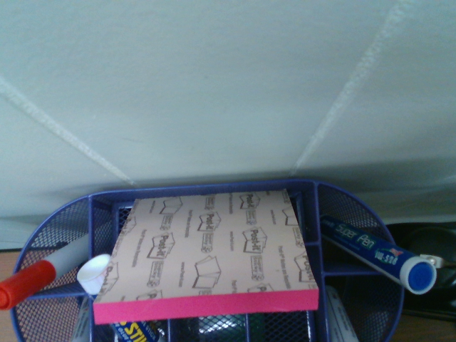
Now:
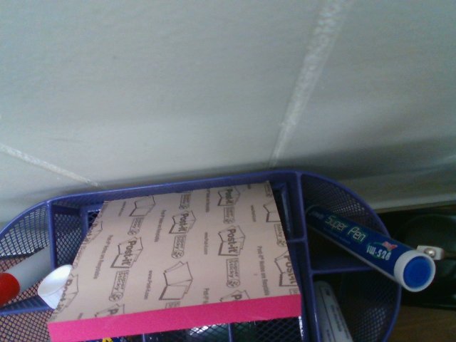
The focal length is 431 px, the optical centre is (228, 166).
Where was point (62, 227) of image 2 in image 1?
[98, 220]
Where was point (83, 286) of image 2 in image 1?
[122, 272]
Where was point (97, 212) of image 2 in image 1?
[128, 209]
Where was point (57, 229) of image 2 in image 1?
[95, 221]
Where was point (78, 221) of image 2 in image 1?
[110, 216]
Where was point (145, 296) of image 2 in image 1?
[180, 284]
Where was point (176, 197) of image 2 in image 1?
[201, 199]
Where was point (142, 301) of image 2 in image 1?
[177, 288]
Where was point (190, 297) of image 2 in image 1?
[220, 287]
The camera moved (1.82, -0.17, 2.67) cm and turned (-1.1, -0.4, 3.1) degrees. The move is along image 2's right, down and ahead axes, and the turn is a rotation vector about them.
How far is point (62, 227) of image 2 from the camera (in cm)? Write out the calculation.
Same point in image 1: (98, 220)
Lens distortion: small
Corrected for the turn = (98, 220) rotated by (1.1, 0.4, -3.1) degrees = (104, 218)
Parallax in x = 104 - 62 = 42 px
Pixels from centre = 104 - 228 = -124 px
Depth = (focal length * move right - pixels from centre * move ahead) / parallax = (431 * 1.82 - (-124) * 2.67) / 42 = (784.42 - (-331.08)) / 42 = 1115.5 / 42 = 26.6 cm
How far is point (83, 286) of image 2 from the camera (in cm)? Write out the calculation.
Same point in image 1: (122, 272)
Lens distortion: small
Corrected for the turn = (122, 272) rotated by (1.1, 0.4, -3.1) degrees = (131, 269)
Parallax in x = 131 - 83 = 48 px
Pixels from centre = 131 - 228 = -97 px
Depth = (focal length * move right - pixels from centre * move ahead) / parallax = (431 * 1.82 - (-97) * 2.67) / 48 = (784.42 - (-258.99)) / 48 = 1043.41 / 48 = 21.7 cm
